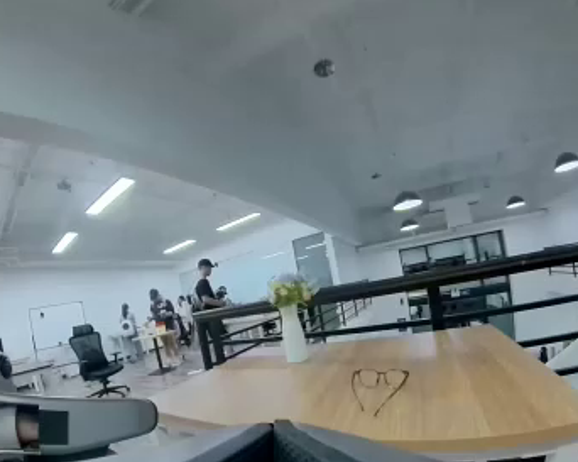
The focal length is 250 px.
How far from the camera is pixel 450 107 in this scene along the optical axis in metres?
3.58

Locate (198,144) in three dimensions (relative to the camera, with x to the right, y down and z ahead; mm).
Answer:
(-804, -808, 2279)

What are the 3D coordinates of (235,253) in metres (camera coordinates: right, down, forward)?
(-1.314, 0.519, 6.222)

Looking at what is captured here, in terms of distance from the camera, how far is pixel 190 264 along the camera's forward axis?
19.496 feet

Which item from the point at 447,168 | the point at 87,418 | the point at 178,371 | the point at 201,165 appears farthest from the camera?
the point at 447,168

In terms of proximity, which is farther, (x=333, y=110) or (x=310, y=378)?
(x=333, y=110)

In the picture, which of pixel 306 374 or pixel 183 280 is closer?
pixel 306 374

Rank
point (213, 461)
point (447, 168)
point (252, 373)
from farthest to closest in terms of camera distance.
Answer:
point (447, 168)
point (252, 373)
point (213, 461)

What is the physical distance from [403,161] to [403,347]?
4.61m

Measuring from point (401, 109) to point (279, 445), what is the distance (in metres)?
4.37

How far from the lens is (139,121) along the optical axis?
5.839ft

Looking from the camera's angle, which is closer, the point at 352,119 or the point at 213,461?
the point at 213,461

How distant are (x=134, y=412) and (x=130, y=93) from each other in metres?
2.30

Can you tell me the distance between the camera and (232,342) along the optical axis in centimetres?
161.3

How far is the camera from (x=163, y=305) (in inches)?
182.41

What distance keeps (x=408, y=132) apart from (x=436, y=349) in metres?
4.16

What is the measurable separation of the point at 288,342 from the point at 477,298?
20.853 feet

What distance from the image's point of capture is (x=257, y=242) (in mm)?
6278

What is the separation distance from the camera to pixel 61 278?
447.0cm

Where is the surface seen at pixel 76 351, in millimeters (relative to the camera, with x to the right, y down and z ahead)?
(-3040, 1537, 2659)

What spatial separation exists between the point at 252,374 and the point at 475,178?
643.6 cm

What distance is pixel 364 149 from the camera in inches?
171.45

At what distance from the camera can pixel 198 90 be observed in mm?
2383
